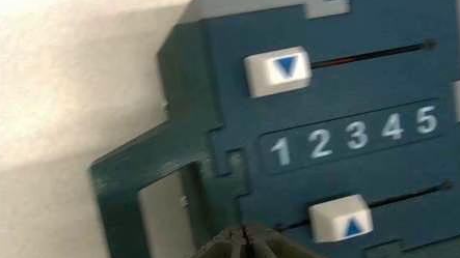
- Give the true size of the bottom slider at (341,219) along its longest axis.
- 2.1 cm
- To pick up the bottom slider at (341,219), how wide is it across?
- 1.5 cm
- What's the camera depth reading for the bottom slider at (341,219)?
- 15.5 cm
